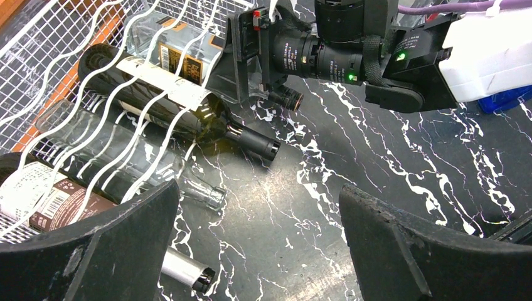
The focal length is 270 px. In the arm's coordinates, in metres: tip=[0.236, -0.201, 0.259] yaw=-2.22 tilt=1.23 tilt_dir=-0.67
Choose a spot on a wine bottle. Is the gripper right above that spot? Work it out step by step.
Wine bottle: at (26, 180)
Going straight down, the gripper lands at: (246, 226)
Error right in the image ≈ -0.253 m
Error up in the image ≈ 0.042 m
Image right, in the arm's axes = (cos(yaw), sin(yaw)) = (cos(-2.22), sin(-2.22)) = (-0.605, -0.797)
Image up, in the arm's axes = (-sin(yaw), cos(yaw)) = (0.797, -0.605)
Move = error right × image right + error up × image up = -0.253 × (-0.605, -0.797) + 0.042 × (0.797, -0.605) = (0.187, 0.176) m
New position = tip + move = (0.236, -0.201) + (0.187, 0.176) = (0.423, -0.025) m
Distance to move = √(0.187² + 0.176²) = 0.257 m
Lined up (within 0.02 m)? 0.257 ≥ 0.02, so no
